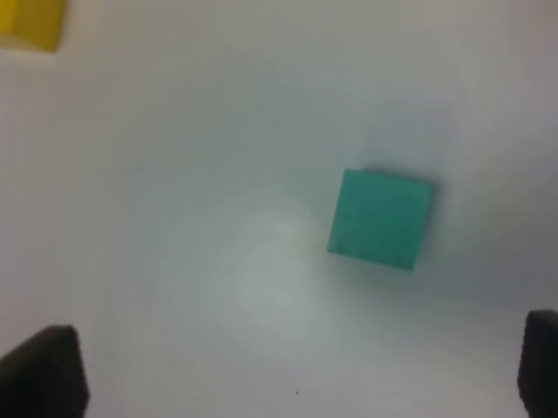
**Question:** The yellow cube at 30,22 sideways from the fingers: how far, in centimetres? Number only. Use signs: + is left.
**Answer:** 14.2

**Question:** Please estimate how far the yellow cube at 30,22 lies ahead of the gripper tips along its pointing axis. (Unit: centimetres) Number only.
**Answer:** 23.6

